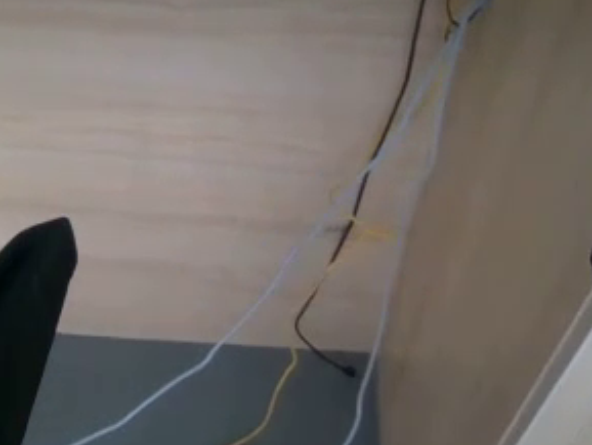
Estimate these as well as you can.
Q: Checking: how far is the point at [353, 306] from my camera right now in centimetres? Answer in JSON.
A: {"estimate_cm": 119.2}
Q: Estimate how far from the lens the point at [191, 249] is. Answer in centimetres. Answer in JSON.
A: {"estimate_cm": 112.4}
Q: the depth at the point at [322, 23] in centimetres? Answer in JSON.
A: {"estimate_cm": 86.6}
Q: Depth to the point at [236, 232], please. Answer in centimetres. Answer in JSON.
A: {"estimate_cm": 109.6}
